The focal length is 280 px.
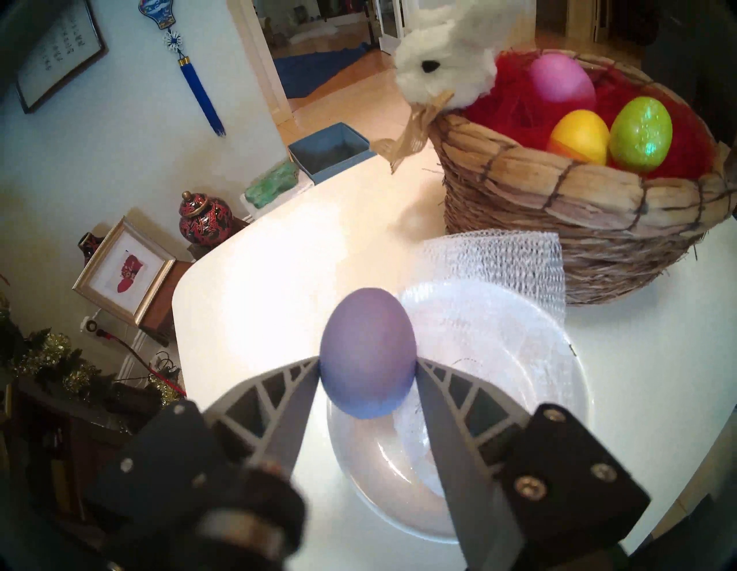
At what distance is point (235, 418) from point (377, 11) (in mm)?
4243

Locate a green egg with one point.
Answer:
[641,132]

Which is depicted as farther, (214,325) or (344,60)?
(344,60)

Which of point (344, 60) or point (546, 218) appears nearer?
point (546, 218)

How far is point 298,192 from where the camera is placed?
115.3cm

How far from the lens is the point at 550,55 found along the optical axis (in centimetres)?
15.8

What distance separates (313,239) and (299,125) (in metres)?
2.455

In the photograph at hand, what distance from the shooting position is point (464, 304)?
0.559 ft

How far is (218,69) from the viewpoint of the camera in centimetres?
94.1

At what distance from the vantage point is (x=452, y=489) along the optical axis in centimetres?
7.1

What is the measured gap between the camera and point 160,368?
3.655 ft

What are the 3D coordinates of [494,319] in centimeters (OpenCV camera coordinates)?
(7.6, 2.1, 16.5)

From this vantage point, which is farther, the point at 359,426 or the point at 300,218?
the point at 300,218

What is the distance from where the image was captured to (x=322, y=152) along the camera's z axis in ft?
4.796

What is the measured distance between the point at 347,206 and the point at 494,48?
0.212m

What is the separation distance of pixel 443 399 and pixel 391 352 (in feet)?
0.111

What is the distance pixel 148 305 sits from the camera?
93.4cm

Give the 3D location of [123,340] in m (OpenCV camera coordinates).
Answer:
(-1.029, 0.232, 1.025)

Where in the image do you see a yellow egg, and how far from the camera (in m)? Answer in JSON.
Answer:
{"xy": [580, 135], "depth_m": 0.137}
